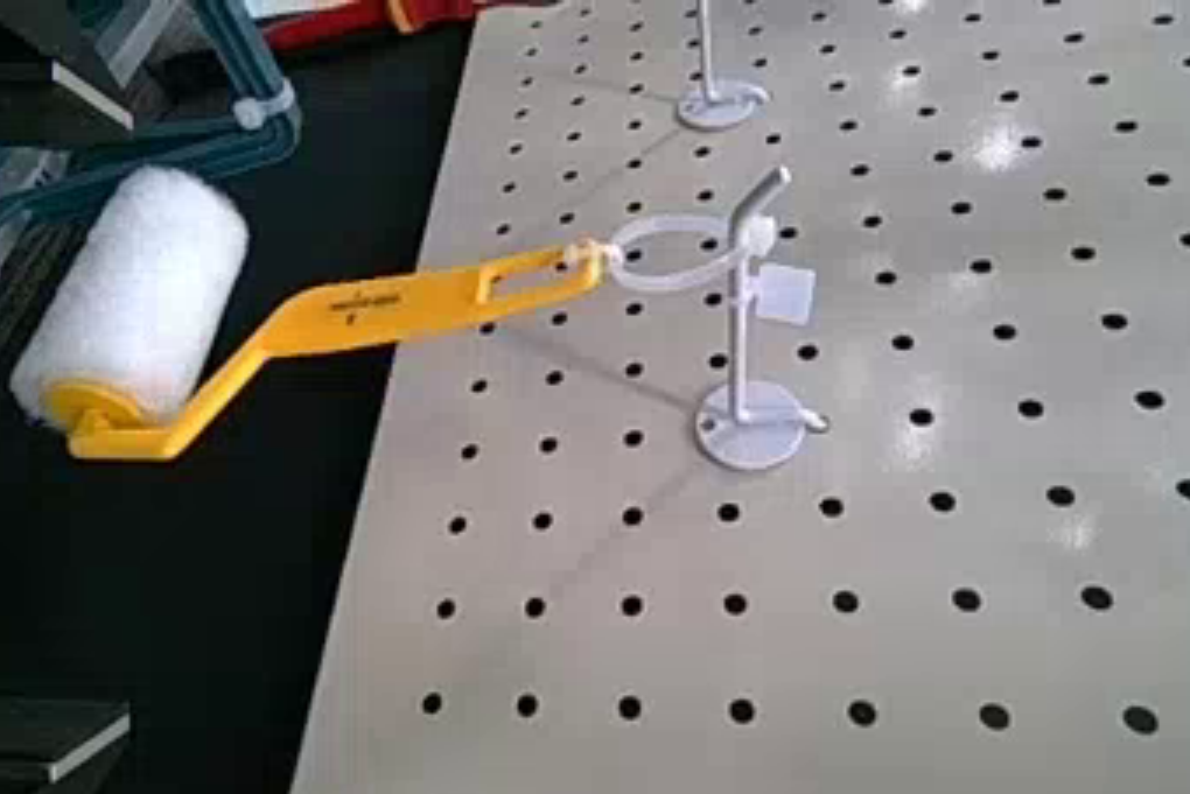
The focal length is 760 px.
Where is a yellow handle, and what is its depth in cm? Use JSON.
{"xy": [383, 309], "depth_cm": 19.9}
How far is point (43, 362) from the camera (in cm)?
19.4
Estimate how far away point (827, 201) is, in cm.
28.6
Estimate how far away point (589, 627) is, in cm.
21.8
